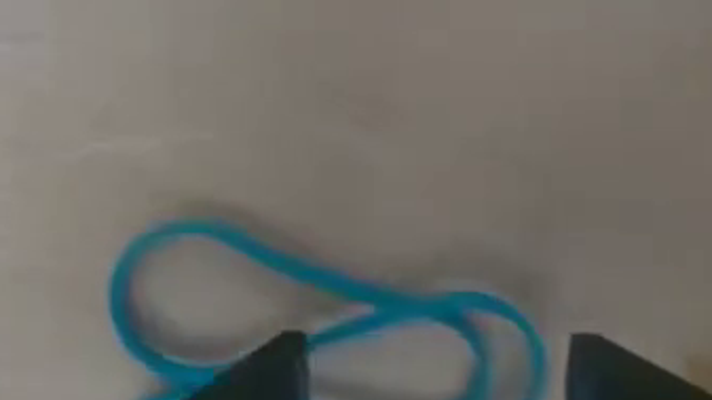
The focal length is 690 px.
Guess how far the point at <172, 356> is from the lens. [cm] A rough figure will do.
Looks like 12 cm.
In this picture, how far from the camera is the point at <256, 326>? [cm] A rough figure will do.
Its depth is about 11 cm.
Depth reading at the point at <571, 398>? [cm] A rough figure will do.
Its depth is about 10 cm.
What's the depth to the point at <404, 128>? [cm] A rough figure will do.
Close to 10 cm.
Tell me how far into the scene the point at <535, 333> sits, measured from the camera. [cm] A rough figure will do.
The point at <535, 333> sits about 12 cm away.
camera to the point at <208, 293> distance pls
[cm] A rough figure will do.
Looks like 11 cm.
